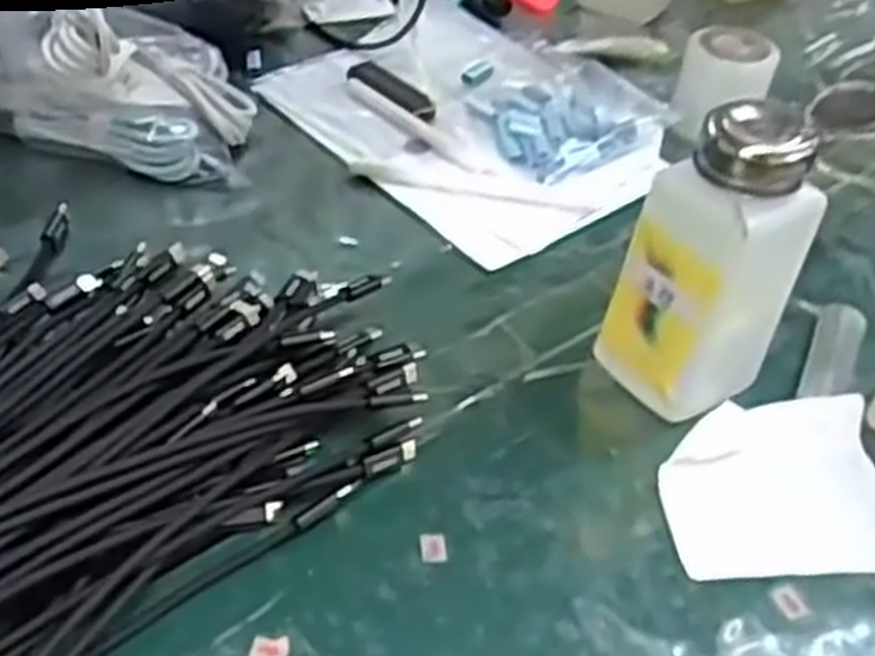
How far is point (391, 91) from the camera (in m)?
0.62
